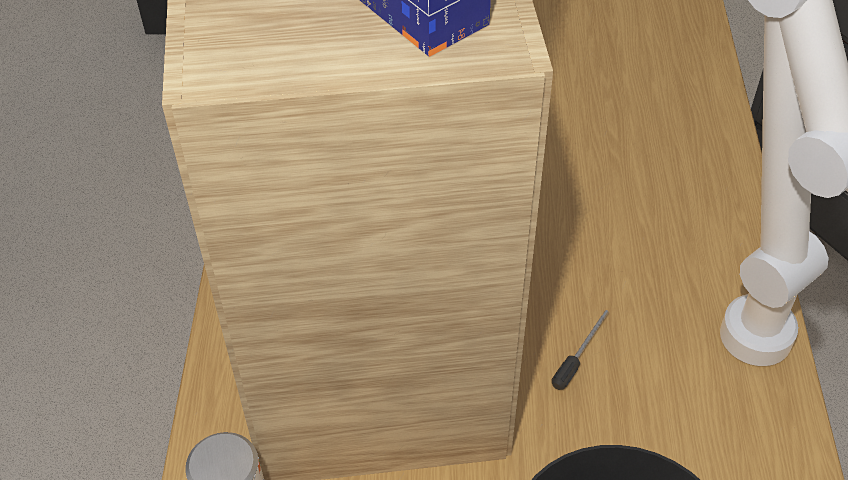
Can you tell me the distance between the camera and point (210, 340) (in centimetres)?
120.6

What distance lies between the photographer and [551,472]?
3.232 ft

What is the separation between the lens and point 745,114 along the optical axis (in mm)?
1433

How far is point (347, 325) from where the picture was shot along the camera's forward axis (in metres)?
0.895

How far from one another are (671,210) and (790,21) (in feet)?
1.477

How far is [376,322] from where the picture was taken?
89.7 centimetres

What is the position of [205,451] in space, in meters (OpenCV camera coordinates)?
(-0.200, 0.193, 0.979)

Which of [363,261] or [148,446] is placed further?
[148,446]

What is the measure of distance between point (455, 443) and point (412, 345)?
18.4 cm

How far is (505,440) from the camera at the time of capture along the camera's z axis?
1077mm

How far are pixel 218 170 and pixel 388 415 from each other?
36.5cm

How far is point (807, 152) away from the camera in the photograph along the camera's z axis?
0.931 m

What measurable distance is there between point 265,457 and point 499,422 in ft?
0.758

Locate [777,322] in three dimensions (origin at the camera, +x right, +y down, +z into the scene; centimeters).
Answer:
(37.6, 8.8, 113.9)

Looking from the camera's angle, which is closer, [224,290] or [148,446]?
[224,290]

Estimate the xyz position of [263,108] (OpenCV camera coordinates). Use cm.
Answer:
(-10.5, -8.6, 70.0)

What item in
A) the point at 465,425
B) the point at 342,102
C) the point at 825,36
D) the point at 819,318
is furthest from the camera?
the point at 819,318

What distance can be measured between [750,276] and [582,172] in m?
0.323

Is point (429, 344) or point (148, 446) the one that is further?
point (148, 446)

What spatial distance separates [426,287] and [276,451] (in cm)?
28.0

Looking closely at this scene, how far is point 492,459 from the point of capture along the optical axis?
110.5cm

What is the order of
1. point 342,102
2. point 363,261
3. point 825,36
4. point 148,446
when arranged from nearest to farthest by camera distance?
point 342,102 → point 363,261 → point 825,36 → point 148,446

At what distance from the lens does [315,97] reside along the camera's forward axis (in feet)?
2.291
